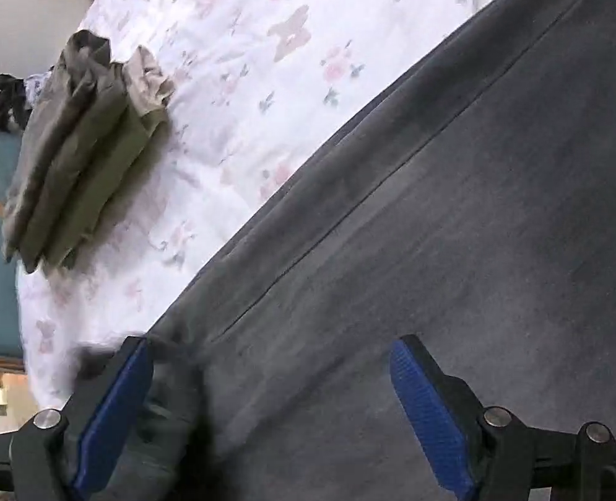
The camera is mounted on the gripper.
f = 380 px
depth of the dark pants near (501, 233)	15.6 cm
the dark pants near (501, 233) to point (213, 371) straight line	19.4 cm
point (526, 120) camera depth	15.0 cm
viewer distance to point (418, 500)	15.1 cm
